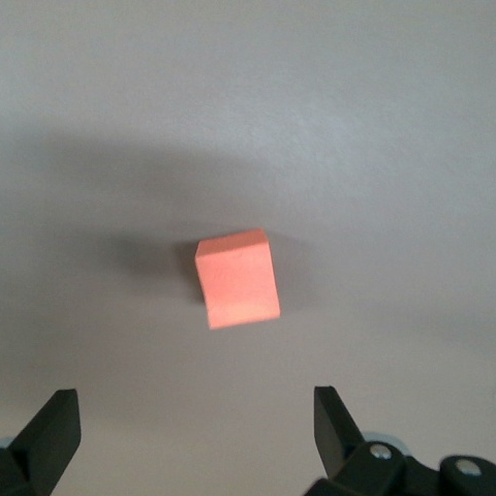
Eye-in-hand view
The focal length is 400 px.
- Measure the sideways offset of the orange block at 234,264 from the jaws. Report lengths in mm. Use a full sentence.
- With respect to the gripper tips, the lateral displacement of the orange block at 234,264 is 20 mm right.
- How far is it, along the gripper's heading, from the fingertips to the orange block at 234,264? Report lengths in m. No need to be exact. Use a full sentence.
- Measured along the approach axis, the fingertips are short of the orange block at 234,264 by 0.16 m.
